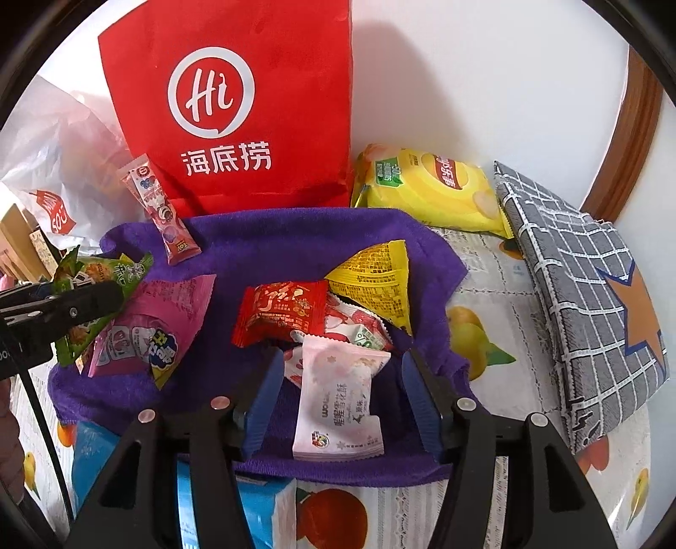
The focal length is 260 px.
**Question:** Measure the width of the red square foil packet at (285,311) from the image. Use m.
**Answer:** ~0.041 m.

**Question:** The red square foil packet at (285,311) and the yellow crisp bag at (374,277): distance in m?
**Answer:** ~0.061 m.

